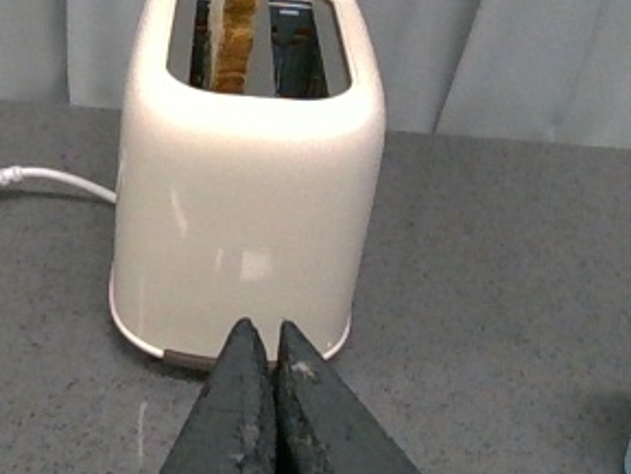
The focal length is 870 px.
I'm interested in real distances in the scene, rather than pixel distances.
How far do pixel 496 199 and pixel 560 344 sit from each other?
155 mm

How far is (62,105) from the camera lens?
2.299 feet

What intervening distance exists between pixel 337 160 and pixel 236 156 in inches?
1.84

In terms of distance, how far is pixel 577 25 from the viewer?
685 mm

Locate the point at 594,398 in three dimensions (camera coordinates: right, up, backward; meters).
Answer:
(0.153, -0.089, -0.520)

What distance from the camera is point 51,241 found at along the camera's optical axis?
554mm

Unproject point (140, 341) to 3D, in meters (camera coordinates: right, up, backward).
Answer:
(-0.094, -0.056, -0.464)

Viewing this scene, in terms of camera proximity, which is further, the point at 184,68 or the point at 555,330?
the point at 555,330

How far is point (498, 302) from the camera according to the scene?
0.578 metres

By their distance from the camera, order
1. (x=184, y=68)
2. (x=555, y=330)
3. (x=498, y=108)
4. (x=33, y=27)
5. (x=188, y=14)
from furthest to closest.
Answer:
1. (x=498, y=108)
2. (x=33, y=27)
3. (x=555, y=330)
4. (x=188, y=14)
5. (x=184, y=68)

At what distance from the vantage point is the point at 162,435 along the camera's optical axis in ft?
1.463

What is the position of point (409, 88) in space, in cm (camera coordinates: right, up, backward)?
(7.4, 12.1, -72.1)

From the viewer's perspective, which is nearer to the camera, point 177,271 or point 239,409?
point 239,409

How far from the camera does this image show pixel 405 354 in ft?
1.721

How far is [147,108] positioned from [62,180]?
205 millimetres

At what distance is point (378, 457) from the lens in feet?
0.258

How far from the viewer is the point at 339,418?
83 mm

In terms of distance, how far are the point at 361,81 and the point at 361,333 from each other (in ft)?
0.551

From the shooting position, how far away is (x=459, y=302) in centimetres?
57.2

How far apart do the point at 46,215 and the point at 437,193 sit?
289mm

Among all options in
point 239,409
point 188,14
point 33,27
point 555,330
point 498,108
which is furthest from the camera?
point 498,108

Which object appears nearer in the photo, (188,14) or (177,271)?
(177,271)

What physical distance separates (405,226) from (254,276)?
0.711 feet
